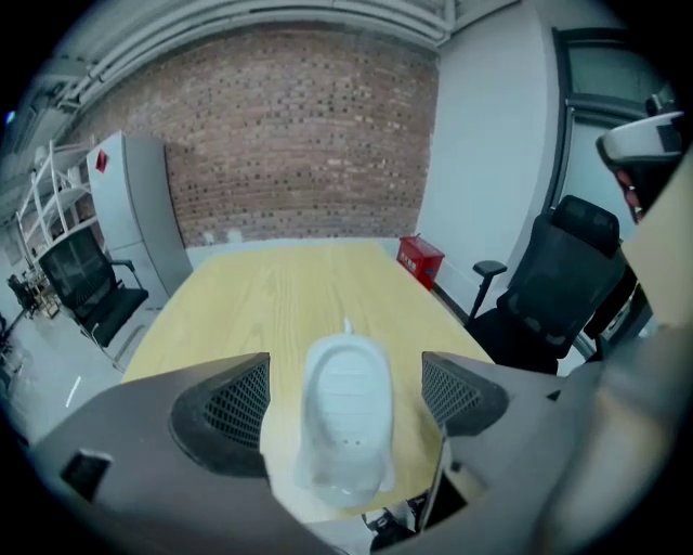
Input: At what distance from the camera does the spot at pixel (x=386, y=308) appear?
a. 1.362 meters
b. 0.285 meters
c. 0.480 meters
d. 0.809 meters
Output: b
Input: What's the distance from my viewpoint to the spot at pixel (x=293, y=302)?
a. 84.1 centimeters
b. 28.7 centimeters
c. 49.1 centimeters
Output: b
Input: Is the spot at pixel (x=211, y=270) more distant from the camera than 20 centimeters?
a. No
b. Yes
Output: b
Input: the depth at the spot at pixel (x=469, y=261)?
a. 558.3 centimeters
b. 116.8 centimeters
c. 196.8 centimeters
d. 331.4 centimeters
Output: b
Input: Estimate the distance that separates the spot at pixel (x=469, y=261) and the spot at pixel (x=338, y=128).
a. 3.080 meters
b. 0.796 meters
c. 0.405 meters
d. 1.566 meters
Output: d
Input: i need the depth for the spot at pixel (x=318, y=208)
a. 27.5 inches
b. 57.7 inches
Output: b
